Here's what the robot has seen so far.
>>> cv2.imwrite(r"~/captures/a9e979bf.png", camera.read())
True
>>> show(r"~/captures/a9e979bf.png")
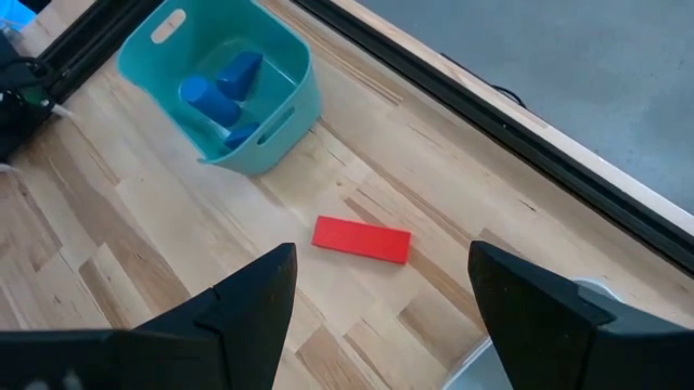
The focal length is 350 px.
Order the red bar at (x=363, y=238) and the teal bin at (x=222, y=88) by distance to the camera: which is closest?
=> Pretty sure it's the red bar.
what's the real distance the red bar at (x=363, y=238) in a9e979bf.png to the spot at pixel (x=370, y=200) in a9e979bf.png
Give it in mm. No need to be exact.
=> Best guess: 42 mm.
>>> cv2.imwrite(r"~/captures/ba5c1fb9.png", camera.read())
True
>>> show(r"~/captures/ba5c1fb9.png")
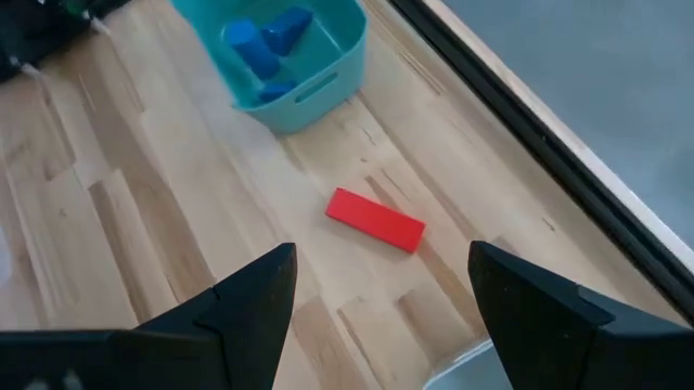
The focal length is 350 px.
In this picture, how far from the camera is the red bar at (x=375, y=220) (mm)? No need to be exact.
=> 323 mm from the camera.
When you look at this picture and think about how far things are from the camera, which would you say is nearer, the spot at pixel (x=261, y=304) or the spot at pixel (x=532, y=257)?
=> That's the spot at pixel (x=261, y=304).
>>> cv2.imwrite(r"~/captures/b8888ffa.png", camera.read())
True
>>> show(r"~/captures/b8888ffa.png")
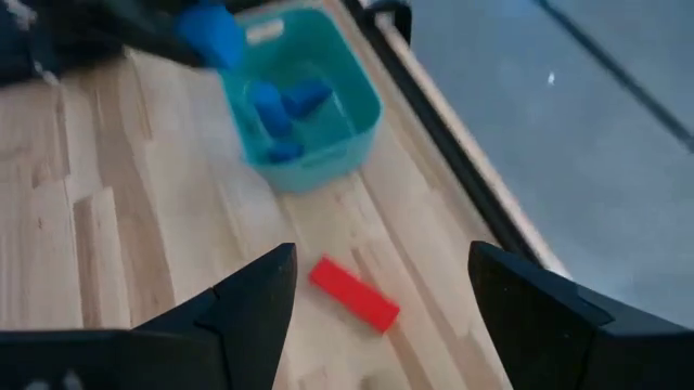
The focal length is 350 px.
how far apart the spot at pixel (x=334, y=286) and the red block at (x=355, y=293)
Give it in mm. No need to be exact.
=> That's roughly 21 mm.
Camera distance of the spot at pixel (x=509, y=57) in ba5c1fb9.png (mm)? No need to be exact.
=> The spot at pixel (x=509, y=57) in ba5c1fb9.png sits about 1303 mm away.
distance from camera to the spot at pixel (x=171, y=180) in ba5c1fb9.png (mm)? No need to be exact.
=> The spot at pixel (x=171, y=180) in ba5c1fb9.png sits about 388 mm away.
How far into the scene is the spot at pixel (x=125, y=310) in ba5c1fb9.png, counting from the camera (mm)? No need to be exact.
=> Roughly 355 mm.
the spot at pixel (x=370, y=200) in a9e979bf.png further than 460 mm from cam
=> No.
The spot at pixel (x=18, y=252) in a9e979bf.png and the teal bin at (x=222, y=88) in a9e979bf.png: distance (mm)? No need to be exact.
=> I'd say 328 mm.
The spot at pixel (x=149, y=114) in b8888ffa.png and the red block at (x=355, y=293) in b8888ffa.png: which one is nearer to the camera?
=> The red block at (x=355, y=293) in b8888ffa.png sits closer.
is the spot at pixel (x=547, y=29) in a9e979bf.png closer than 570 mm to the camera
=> No.
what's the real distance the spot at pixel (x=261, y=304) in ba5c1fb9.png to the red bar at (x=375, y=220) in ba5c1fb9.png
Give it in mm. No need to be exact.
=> I'd say 250 mm.
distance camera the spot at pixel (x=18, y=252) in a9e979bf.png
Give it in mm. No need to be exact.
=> Roughly 429 mm.
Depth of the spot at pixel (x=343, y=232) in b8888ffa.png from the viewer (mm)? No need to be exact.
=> Somewhere near 373 mm.
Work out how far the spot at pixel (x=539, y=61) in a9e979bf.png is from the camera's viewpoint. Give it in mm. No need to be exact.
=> It's roughly 1263 mm from the lens.
